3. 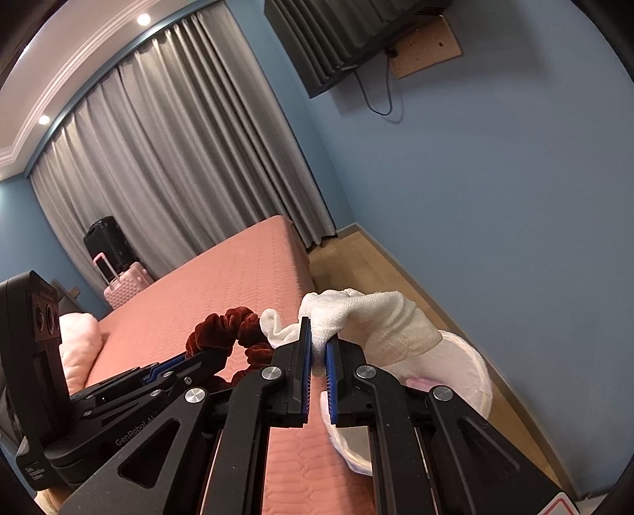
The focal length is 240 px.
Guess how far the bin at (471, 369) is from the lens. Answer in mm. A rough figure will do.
Approx. 299 millimeters

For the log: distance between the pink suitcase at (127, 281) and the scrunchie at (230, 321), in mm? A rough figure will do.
Approx. 1968 millimeters

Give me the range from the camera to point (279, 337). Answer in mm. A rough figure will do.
Approx. 137 millimeters

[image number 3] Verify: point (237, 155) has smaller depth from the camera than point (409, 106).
No

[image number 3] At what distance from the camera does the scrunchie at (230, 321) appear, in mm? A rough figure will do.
Approx. 161 millimeters

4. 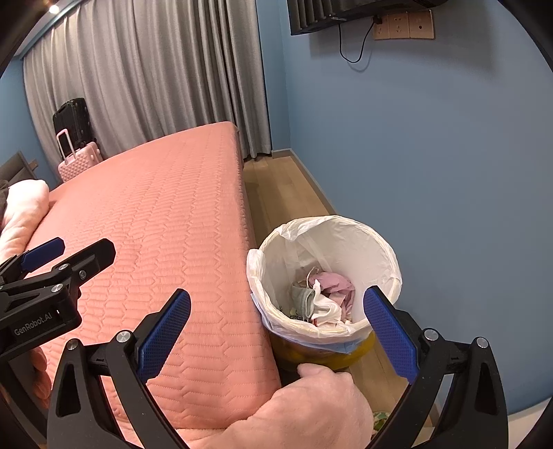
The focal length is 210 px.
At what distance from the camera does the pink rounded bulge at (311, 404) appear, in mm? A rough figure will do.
Approx. 192 millimeters

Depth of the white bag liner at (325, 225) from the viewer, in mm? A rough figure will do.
Approx. 426 millimeters

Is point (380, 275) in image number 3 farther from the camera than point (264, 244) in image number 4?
Yes

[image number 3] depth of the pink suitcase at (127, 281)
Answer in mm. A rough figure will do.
Approx. 1504 millimeters

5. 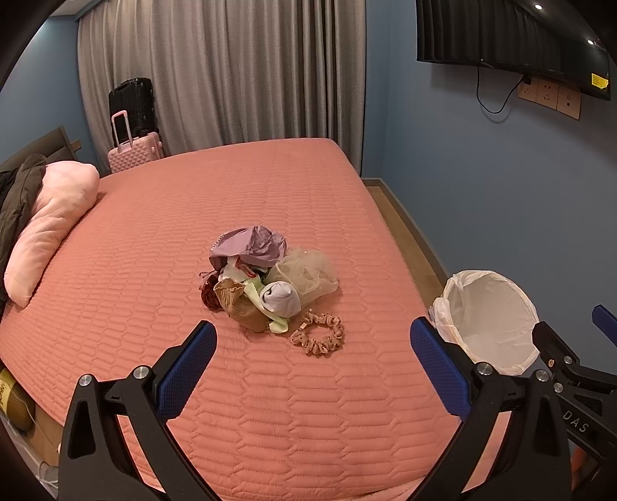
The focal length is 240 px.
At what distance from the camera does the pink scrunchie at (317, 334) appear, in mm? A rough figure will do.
Approx. 351 millimeters

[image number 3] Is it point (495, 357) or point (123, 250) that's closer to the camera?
Point (495, 357)

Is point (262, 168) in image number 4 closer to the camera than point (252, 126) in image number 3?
No

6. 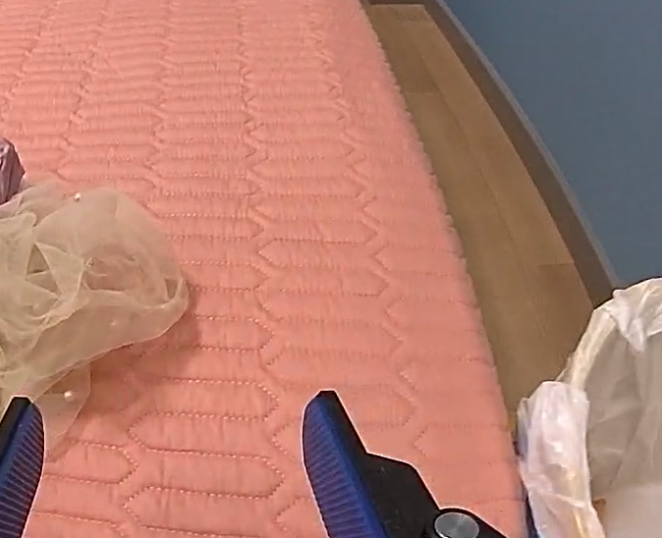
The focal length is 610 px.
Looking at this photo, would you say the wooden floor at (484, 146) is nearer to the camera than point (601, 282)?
No

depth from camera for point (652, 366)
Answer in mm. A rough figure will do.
Approx. 342 millimeters

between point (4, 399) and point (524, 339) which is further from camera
Point (524, 339)

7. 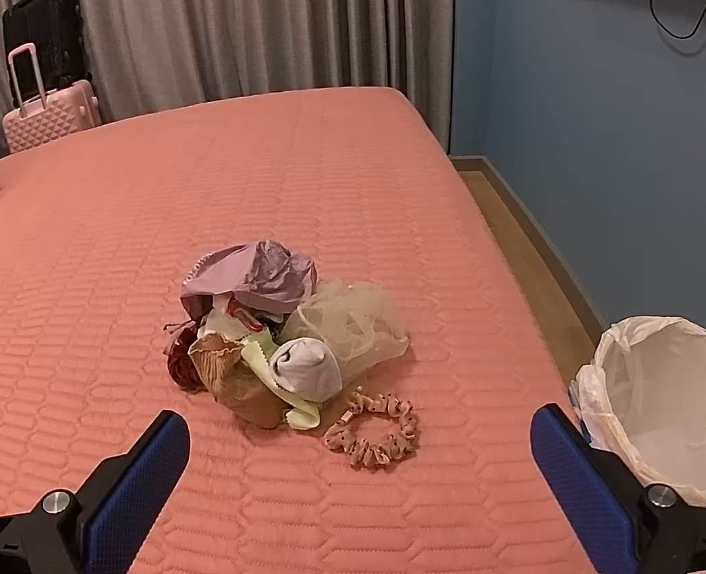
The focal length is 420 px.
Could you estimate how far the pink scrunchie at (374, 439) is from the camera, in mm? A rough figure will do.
Approx. 344 millimeters

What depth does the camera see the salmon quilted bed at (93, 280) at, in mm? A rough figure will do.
Approx. 540 millimeters

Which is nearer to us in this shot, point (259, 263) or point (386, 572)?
Point (386, 572)

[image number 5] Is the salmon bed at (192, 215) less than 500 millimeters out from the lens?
No

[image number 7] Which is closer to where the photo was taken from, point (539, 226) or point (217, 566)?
Point (217, 566)

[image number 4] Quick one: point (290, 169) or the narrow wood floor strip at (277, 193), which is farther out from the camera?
Point (290, 169)

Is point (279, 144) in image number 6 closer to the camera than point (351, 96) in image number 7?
Yes

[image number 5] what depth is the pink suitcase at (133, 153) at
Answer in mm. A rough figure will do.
Approx. 1249 millimeters

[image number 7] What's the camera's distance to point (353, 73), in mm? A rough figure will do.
Approx. 1534 millimeters

